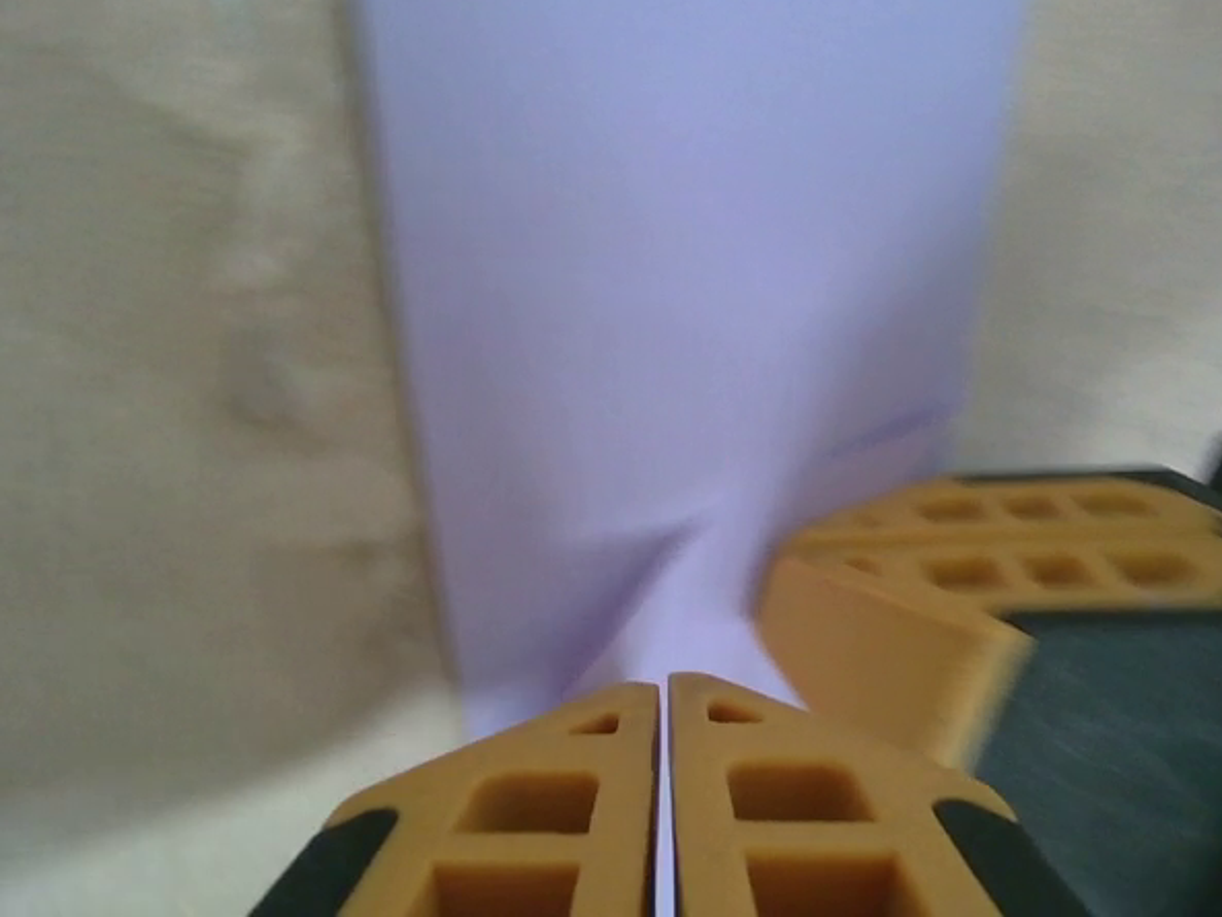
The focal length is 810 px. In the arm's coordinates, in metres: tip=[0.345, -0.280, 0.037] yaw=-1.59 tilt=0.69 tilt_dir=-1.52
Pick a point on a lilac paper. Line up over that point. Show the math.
Lilac paper: pixel (689, 159)
Going straight down, the gripper lands at: (573, 634)
Error right in the picture: about 0.016 m
Error up in the picture: about 0.059 m
Picture right, in the arm's axes = (cos(yaw), sin(yaw)) = (cos(-1.59), sin(-1.59)) = (-0.019, -1.000)
Picture up, in the arm's axes = (-sin(yaw), cos(yaw)) = (1.000, -0.019)
Move = error right * picture right + error up * picture up = 0.016 * (-0.019, -1.000) + 0.059 * (1.000, -0.019) = (0.059, -0.017) m
Target = tip + move = (0.345, -0.280) + (0.059, -0.017) = (0.404, -0.297) m
Length of the move = sqrt(0.059^2 + (-0.017)^2) = 0.061 m
Lined up already (within 0.02 m)? 0.061 >= 0.02, so no
